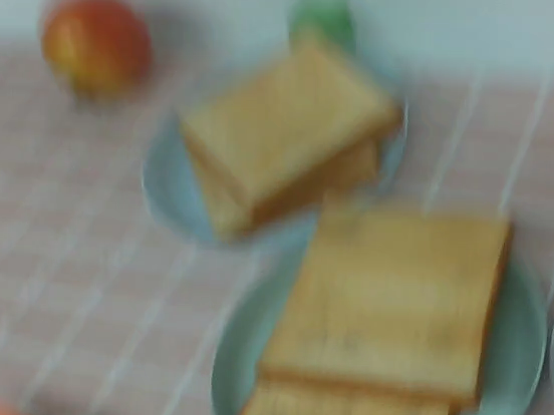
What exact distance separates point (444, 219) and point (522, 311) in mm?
68

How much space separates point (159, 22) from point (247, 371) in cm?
37.4

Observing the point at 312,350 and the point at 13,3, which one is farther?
the point at 13,3

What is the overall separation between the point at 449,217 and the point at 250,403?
0.491ft

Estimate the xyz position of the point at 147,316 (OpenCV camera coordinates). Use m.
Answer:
(-0.080, 0.069, 0.587)

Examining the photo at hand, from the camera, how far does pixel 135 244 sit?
2.085ft

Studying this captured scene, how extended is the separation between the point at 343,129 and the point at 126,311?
0.588 ft

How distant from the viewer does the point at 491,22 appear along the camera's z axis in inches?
25.15

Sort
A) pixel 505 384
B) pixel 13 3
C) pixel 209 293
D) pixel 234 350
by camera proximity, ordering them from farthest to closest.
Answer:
pixel 13 3, pixel 209 293, pixel 234 350, pixel 505 384

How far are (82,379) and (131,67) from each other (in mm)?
266

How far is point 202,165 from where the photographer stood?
2.099ft

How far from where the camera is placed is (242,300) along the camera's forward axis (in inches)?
21.35

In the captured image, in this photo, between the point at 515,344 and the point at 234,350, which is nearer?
the point at 515,344

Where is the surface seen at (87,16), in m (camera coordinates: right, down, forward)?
(-0.136, -0.139, 0.715)

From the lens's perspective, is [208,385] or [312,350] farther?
[208,385]

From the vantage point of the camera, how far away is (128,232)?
0.646 metres

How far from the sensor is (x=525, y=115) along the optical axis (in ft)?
1.985

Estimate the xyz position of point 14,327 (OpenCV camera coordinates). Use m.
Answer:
(-0.166, 0.078, 0.615)

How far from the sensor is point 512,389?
45.8 cm

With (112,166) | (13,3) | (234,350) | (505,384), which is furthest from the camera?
(13,3)

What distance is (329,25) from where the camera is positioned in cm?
68.0

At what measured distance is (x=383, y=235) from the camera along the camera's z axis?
19.96 inches

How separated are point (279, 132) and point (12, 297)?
8.20 inches
